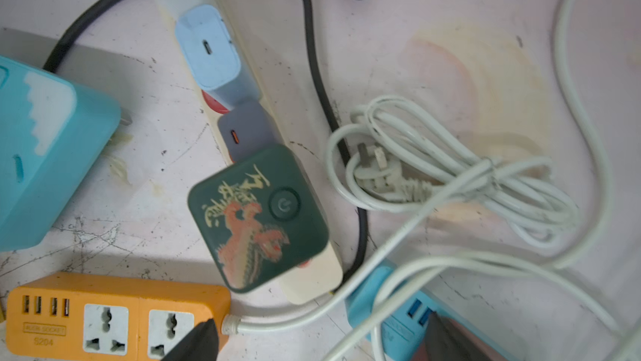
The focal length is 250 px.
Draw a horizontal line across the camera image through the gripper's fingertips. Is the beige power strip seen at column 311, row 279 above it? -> Yes.
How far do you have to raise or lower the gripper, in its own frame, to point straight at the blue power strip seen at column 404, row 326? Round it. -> In the gripper's frame, the vertical correction needed to align with the blue power strip seen at column 404, row 326 is 0.07 m down.
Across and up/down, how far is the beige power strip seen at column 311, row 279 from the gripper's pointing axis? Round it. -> You'd move 0.01 m to the left and 0.05 m down.
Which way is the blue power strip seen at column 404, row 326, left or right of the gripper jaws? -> Right, that's it.
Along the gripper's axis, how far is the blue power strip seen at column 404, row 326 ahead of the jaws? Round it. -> Approx. 0.06 m.
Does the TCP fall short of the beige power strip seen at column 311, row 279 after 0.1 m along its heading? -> no
